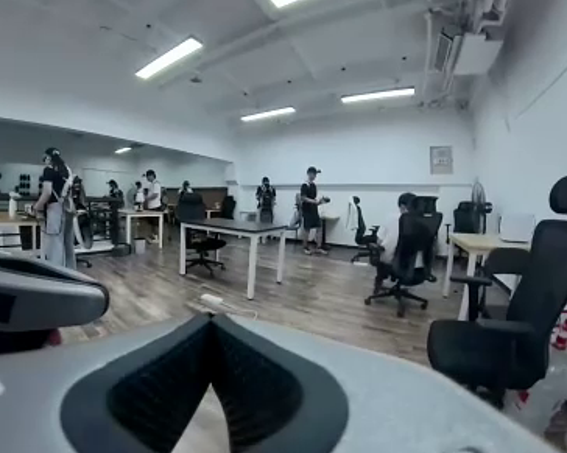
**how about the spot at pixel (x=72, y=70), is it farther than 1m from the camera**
yes

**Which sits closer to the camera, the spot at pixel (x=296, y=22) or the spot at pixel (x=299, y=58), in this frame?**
the spot at pixel (x=296, y=22)

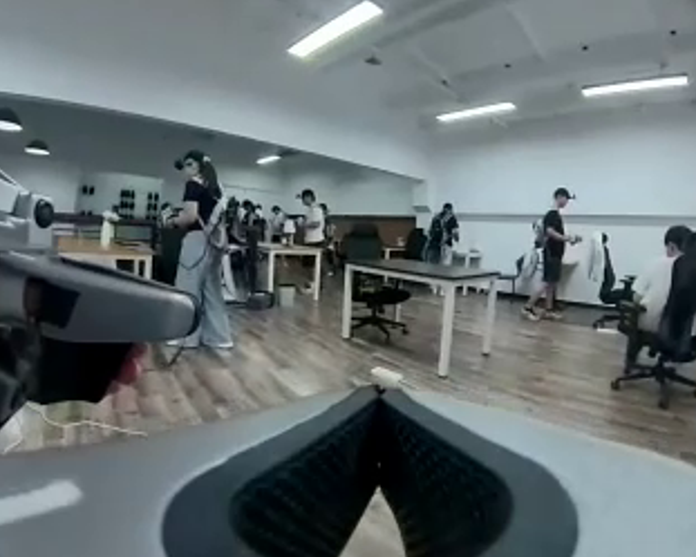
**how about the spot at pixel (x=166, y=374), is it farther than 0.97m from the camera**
yes

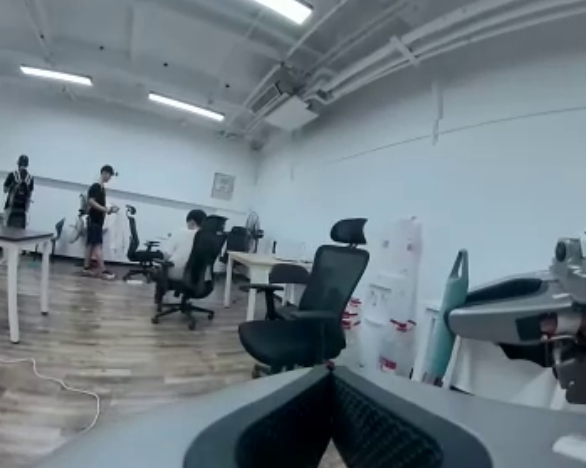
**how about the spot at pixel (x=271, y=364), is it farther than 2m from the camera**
no

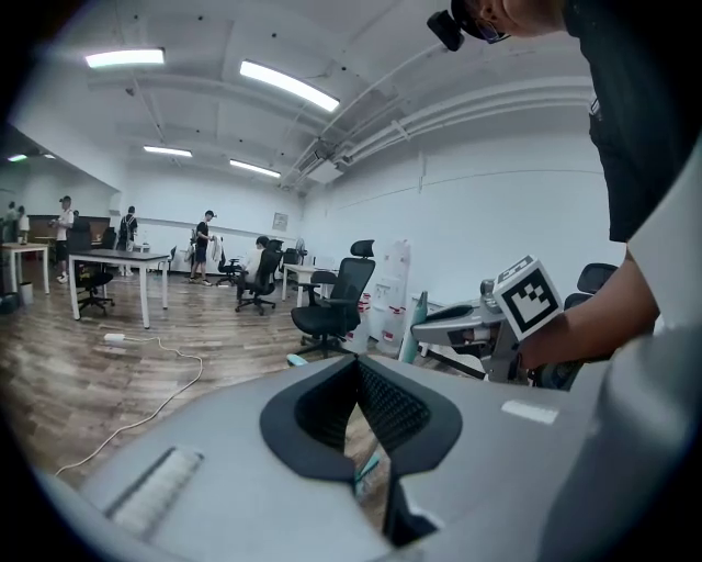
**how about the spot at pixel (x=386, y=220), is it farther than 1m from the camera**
yes

